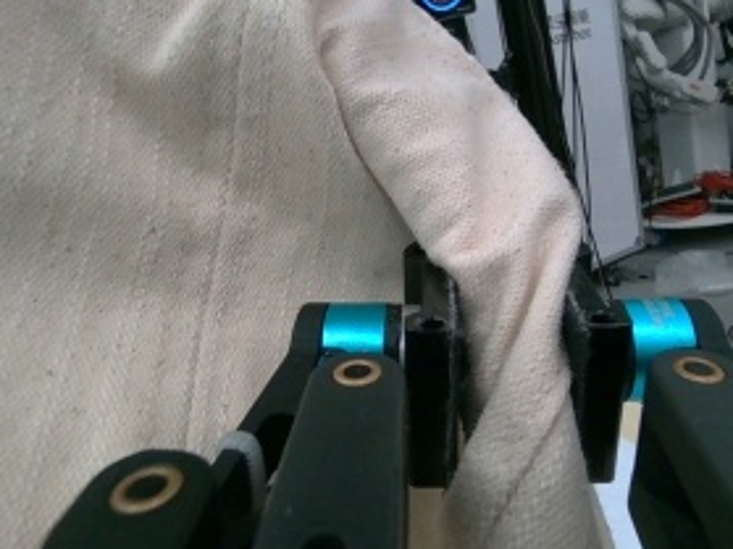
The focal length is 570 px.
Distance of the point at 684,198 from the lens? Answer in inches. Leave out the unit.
107

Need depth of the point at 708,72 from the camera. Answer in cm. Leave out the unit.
255

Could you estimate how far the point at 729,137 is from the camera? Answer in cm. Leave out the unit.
289

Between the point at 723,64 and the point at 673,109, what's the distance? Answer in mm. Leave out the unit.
367

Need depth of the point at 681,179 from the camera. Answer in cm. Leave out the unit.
283

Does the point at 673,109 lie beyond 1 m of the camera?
yep

